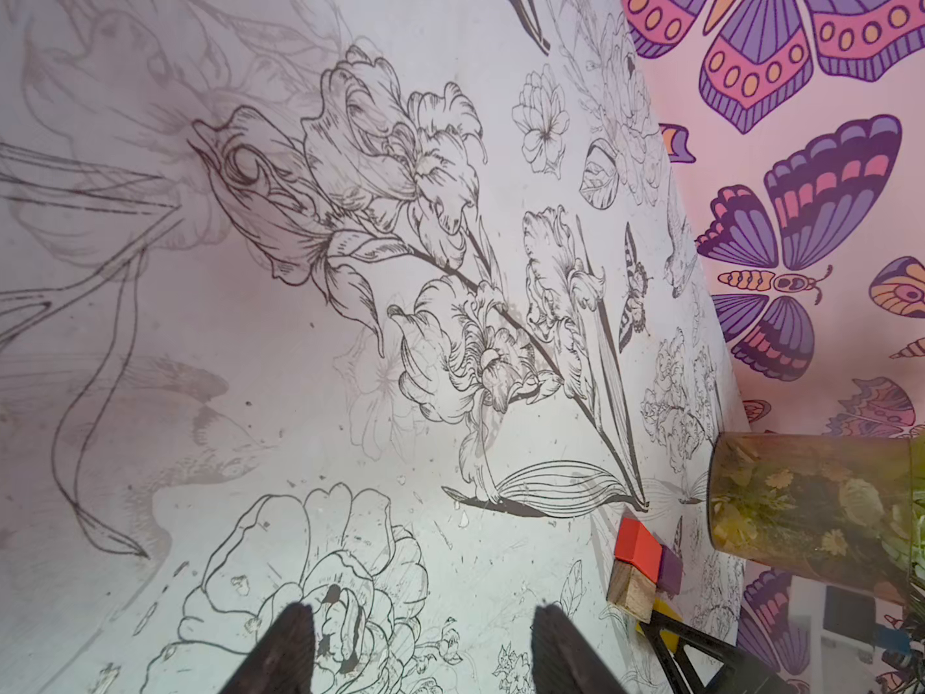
In the pointing direction, the distance still to close between the jaws and the red block is 0.19 metres.
The left/right displacement of the red block relative to the tool tip is 0.17 metres to the right.
